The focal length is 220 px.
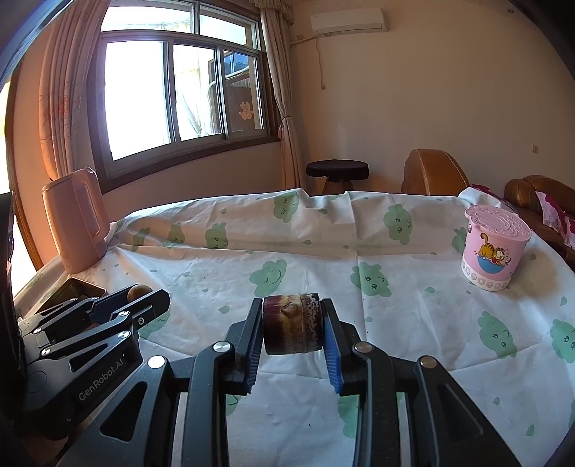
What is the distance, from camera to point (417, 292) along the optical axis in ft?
0.718

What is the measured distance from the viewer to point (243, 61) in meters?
1.585

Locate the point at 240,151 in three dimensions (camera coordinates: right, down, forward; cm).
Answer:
(-42.0, -82.5, 172.9)

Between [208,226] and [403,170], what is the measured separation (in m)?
2.262

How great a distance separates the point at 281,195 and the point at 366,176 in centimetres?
175.9

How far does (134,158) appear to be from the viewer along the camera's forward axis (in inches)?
39.59

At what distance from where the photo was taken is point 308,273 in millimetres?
269

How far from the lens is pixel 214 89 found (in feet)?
4.690

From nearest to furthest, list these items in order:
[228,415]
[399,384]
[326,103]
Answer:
[399,384] → [228,415] → [326,103]

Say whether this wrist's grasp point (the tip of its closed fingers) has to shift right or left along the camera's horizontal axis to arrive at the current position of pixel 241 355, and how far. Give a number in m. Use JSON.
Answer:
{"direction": "left", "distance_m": 0.020}

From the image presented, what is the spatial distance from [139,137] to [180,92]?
0.487m

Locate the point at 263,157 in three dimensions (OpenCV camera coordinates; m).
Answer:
(-0.254, -0.880, 2.015)

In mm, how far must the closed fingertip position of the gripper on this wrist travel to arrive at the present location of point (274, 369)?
72

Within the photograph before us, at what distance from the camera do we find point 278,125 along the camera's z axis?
2.078 meters

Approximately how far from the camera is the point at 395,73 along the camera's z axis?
1.512m

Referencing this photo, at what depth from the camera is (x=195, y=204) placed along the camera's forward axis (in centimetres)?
39.3

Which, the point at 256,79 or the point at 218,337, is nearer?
the point at 218,337

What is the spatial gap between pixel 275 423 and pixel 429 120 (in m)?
2.480

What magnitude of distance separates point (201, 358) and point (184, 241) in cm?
34.1

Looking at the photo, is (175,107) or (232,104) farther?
(232,104)

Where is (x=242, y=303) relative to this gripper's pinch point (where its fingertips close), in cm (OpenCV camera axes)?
(-5.5, 2.6, 10.8)

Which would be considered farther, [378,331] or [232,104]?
[232,104]

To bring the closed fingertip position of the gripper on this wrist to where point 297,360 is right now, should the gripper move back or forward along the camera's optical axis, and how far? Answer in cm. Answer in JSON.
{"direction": "forward", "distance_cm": 3.8}

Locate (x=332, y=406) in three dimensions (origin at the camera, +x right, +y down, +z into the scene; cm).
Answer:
(3.1, 11.4, 12.7)

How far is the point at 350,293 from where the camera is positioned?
23.0 centimetres

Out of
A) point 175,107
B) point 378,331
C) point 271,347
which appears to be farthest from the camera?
point 175,107

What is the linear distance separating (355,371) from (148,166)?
1.424m
